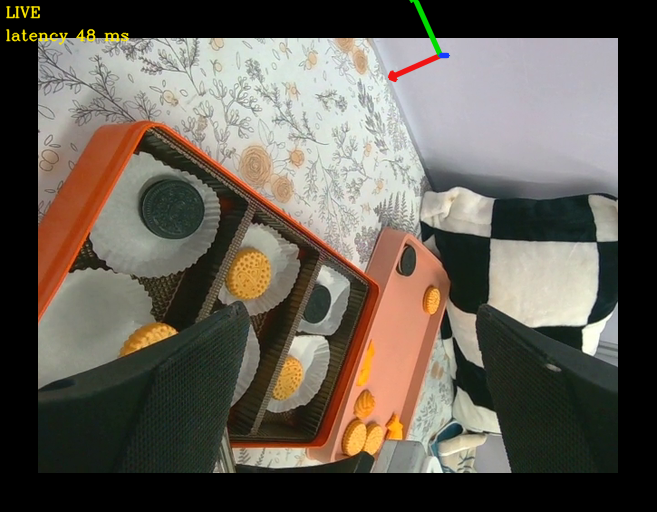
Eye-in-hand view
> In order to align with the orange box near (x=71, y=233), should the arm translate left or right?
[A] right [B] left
[B] left
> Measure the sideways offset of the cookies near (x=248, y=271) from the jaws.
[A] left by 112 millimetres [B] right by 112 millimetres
[A] left by 112 millimetres
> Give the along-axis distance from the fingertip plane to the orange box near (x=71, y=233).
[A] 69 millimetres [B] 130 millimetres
[A] 69 millimetres
